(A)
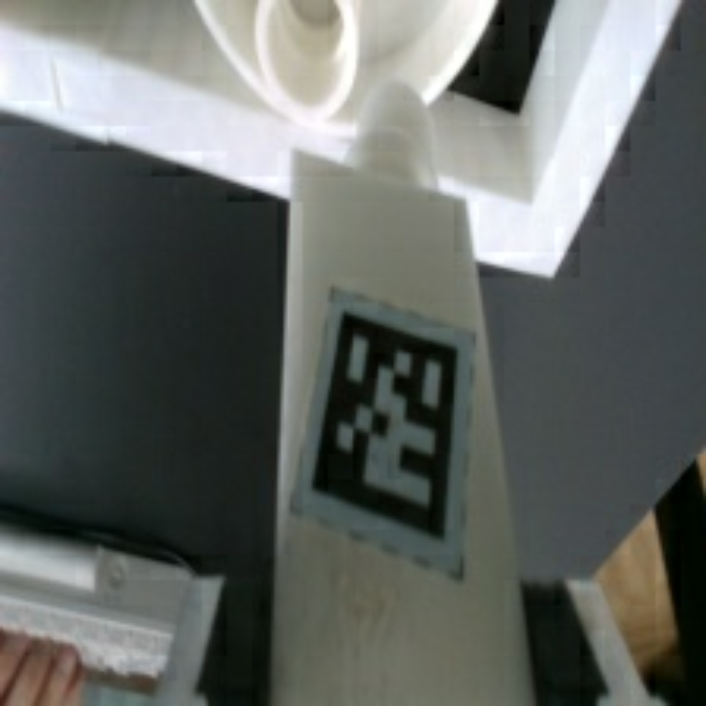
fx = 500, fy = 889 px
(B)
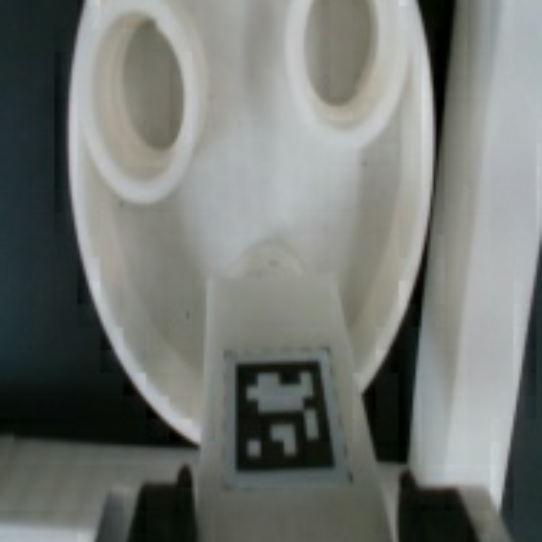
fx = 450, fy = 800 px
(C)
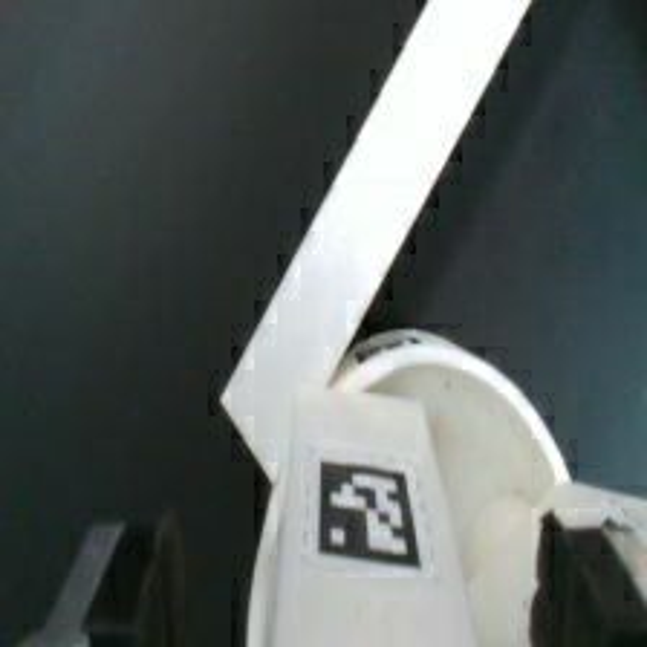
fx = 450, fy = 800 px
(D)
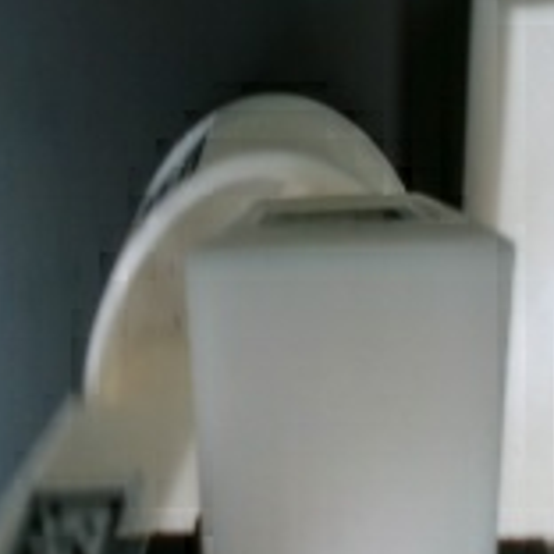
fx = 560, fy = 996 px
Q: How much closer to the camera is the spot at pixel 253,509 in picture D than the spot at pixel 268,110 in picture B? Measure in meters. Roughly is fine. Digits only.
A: 0.07
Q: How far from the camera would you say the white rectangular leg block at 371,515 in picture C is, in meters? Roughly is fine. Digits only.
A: 0.09
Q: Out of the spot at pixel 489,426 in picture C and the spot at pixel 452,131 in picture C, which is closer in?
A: spot at pixel 452,131 in picture C
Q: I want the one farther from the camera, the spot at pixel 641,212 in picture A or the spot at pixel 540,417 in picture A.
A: spot at pixel 540,417 in picture A
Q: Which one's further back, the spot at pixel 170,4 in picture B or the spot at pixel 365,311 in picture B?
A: spot at pixel 365,311 in picture B
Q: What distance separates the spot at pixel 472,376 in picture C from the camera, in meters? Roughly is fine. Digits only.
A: 0.13
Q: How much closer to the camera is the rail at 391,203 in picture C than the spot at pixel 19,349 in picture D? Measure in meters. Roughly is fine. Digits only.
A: 0.05
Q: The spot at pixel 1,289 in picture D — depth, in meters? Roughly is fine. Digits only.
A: 0.17
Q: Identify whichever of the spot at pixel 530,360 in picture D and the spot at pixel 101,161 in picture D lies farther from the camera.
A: spot at pixel 101,161 in picture D
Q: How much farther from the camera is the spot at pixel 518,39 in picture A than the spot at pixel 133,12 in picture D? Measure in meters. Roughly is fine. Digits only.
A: 0.04
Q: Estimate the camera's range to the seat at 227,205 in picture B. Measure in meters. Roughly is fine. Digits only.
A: 0.15
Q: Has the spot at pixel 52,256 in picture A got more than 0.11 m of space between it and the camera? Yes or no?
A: yes
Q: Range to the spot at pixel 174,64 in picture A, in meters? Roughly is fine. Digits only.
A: 0.17
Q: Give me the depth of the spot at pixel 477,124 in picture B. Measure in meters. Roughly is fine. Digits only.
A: 0.13
